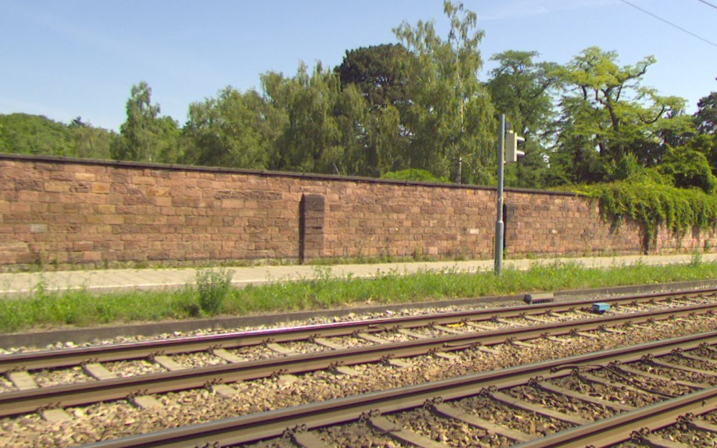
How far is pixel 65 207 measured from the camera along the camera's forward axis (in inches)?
521

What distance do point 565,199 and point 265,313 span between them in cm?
1508

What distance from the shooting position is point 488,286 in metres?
11.7

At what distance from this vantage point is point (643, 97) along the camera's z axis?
146 feet

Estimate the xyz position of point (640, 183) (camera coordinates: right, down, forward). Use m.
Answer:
(10.59, -1.47, 24.54)

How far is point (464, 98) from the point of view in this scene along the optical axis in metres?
44.9

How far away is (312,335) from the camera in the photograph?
27.5 feet

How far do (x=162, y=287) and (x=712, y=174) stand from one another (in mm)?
25240

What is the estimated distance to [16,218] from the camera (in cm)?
1275

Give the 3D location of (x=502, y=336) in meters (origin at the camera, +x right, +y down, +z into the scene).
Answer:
(1.78, 1.34, 8.23)

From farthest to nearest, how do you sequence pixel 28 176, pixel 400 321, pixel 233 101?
pixel 233 101 > pixel 28 176 > pixel 400 321

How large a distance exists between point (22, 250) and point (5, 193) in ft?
3.39

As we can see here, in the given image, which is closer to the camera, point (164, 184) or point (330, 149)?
point (164, 184)

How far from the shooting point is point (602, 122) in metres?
46.9

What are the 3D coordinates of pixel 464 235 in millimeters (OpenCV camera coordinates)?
(3052, 306, 19107)

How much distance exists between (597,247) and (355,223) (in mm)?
10160

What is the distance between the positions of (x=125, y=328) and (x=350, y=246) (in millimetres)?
9251

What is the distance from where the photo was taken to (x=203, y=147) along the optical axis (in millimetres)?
68976

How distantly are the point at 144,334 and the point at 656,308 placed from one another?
871 cm

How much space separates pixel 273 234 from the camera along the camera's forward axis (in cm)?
1565

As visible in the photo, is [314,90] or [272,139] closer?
[314,90]

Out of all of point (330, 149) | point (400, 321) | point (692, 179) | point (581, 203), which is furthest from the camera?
point (330, 149)

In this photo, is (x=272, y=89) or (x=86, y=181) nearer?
(x=86, y=181)
